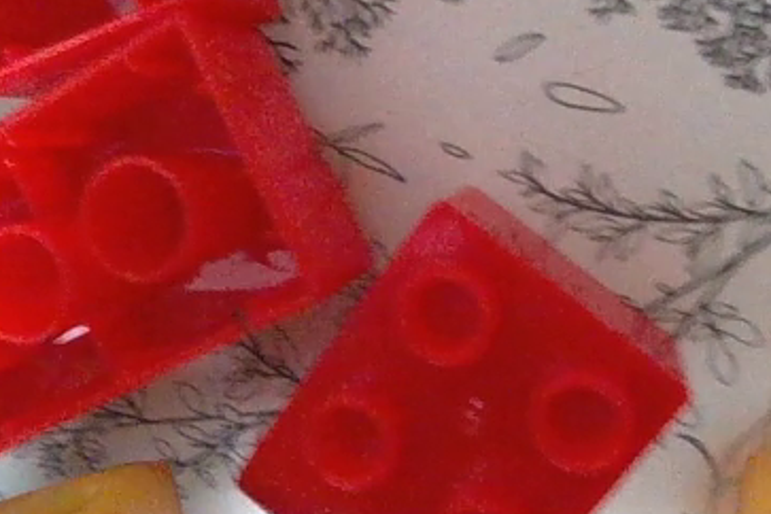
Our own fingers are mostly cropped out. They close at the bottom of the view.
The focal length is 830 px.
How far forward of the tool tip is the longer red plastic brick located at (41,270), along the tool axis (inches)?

0.4 inches

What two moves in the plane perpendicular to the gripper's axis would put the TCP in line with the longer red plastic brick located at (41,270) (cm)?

left 4.6 centimeters, up 2.5 centimeters

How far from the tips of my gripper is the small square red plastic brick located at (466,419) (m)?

0.017 meters

